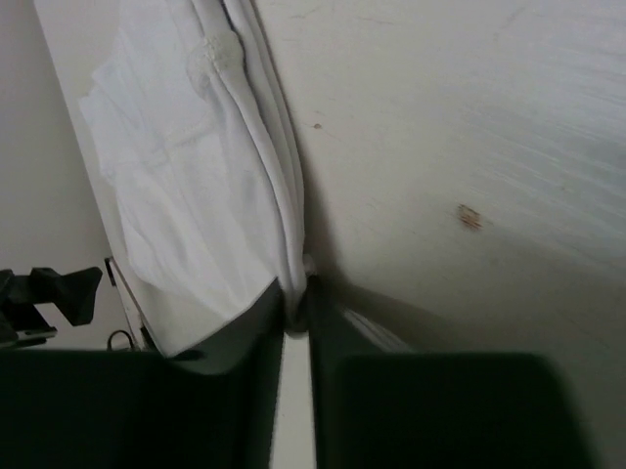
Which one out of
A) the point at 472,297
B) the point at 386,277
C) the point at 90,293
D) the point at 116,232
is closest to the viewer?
the point at 472,297

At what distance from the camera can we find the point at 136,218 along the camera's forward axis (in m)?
0.312

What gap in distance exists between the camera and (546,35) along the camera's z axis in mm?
61

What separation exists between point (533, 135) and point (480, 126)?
0.010 m

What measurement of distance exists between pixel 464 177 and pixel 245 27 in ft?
0.283

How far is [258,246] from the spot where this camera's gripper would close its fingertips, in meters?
0.025

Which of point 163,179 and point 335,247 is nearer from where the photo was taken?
point 335,247

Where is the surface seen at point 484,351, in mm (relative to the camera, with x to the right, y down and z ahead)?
(42, 27, 93)

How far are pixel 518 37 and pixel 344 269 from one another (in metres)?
0.082

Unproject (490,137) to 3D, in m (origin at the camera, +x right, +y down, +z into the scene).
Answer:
(0.035, -0.020, 0.074)

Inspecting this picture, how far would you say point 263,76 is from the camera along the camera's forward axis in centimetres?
12.3

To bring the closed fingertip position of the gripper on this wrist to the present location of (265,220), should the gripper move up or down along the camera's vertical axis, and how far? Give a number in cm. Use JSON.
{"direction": "up", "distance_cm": 2.4}

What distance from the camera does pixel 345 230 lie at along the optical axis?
122mm

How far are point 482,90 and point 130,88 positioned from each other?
23.5cm

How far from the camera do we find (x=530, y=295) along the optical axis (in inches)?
3.09

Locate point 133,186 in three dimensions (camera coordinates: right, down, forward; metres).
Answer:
(-0.141, -0.043, 0.299)

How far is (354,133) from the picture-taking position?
0.341ft

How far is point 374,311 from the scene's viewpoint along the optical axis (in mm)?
124

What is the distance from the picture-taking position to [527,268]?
0.253 ft

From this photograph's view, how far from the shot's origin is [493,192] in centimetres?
7.8

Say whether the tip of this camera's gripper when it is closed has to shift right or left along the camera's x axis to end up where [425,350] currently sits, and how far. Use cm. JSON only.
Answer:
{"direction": "right", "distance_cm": 3.9}

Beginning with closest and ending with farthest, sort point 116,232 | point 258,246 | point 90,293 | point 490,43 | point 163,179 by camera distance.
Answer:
point 490,43 → point 258,246 → point 163,179 → point 90,293 → point 116,232

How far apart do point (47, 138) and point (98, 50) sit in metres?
0.460

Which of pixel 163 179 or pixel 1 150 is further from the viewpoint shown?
pixel 1 150

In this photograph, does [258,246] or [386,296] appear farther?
[258,246]

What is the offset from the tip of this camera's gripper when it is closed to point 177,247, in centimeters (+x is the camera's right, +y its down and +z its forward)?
(-8.7, -1.2, 11.4)
